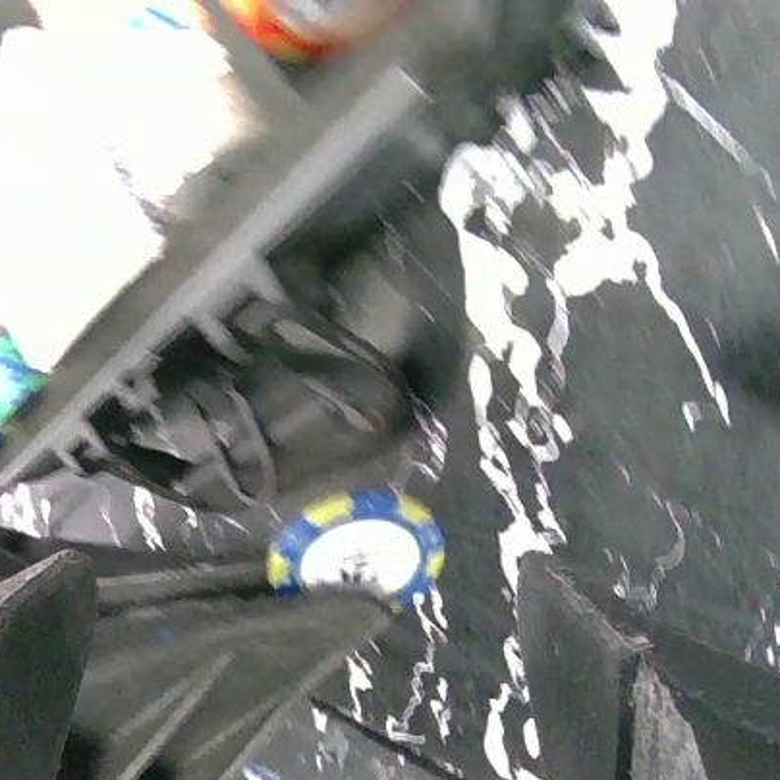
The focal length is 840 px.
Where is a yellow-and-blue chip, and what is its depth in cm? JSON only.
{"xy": [363, 541], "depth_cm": 18.4}
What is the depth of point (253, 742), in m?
0.197
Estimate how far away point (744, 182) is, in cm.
17.2
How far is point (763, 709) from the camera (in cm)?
7.7
